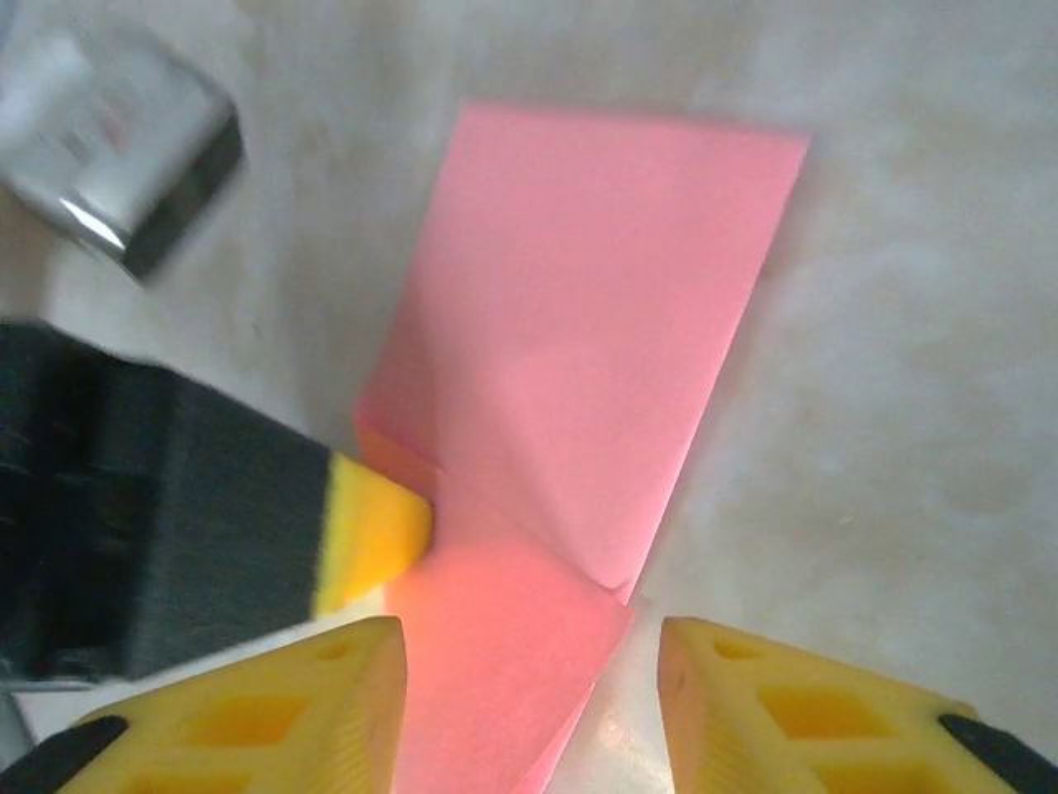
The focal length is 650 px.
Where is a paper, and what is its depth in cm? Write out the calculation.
Pixel: (592, 248)
Opposite edges: (405, 734), (638, 120)
Apparent span = √((638 − 405)² + (734 − 120)²) = 657 px
True span ≈ 16.3 cm
Depth = focal length × true span / apparent span = 650 × 16.3 / 657 = 16.1 cm
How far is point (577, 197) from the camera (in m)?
0.162
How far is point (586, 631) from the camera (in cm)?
14.3
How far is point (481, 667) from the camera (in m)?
0.155
